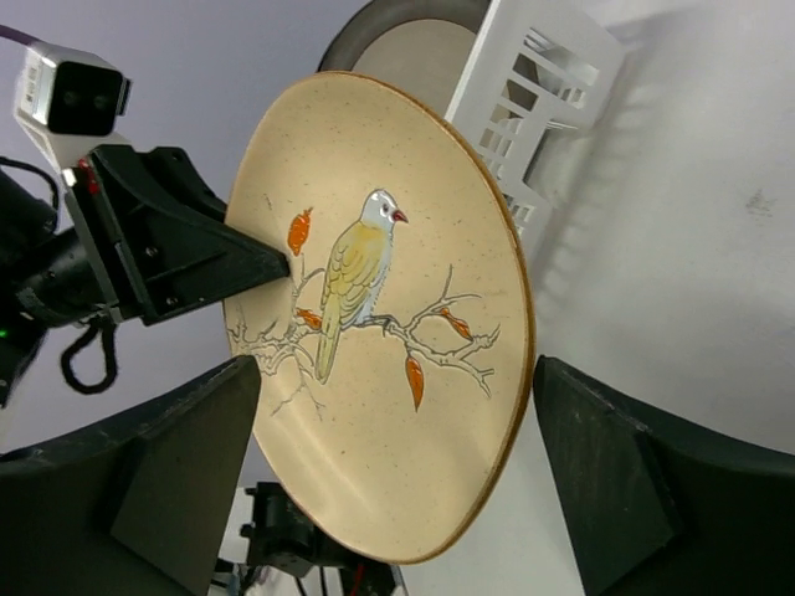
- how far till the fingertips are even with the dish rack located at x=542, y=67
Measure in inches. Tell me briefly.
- 12.3 in or so.
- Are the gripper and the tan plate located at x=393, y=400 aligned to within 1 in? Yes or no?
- no
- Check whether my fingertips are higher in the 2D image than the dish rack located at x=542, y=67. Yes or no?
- No.
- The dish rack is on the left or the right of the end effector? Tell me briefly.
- Going by the photo, right.
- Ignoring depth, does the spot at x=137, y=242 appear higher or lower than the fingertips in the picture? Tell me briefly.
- The spot at x=137, y=242 is higher in the picture.
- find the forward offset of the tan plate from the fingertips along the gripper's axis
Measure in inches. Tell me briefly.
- Roughly 0.5 in.
